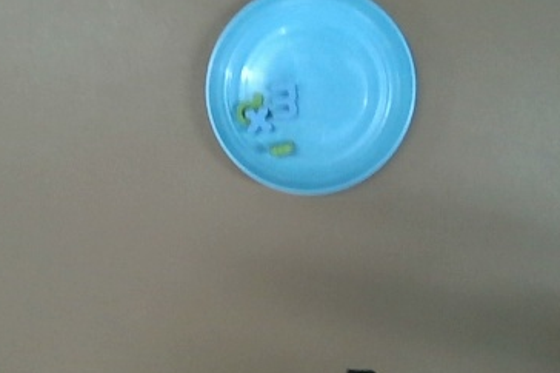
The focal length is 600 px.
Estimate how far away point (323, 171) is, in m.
0.597
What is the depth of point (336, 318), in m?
0.626
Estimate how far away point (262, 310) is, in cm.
63.0
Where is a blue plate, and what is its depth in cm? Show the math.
Pixel: (313, 79)
Endpoints: (206, 88), (416, 88)
Size in pixels = 416 - 206 = 210 px
True size ≈ 20.1 cm
Distance = focal length × true size / size in pixels = 600 × 20.1 / 210 = 57.4 cm
